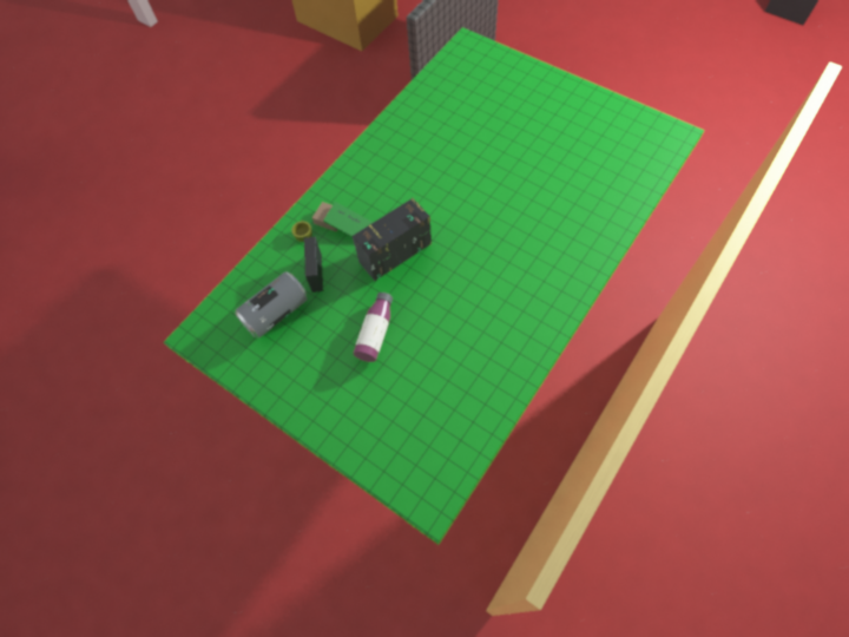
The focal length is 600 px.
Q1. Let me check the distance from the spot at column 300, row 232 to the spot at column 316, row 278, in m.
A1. 0.15 metres

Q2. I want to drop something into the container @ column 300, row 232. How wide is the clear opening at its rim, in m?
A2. 0.03 metres

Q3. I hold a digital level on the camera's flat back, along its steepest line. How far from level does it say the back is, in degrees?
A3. 27 degrees

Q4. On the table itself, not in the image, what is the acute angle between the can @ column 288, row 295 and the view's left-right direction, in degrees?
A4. 44 degrees

